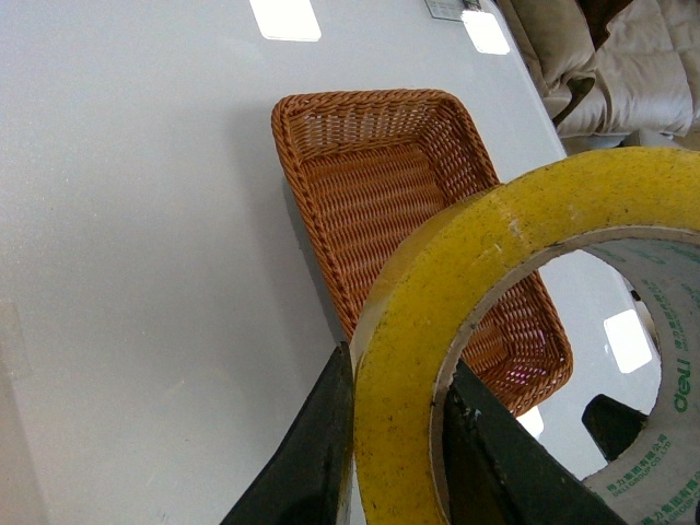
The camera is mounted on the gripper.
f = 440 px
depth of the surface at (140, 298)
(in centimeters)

Looking through the camera, the surface at (140, 298) is about 34.5 cm away.

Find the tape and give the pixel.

(482, 252)

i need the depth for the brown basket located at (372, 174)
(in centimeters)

The depth at the brown basket located at (372, 174) is 46.1 cm.

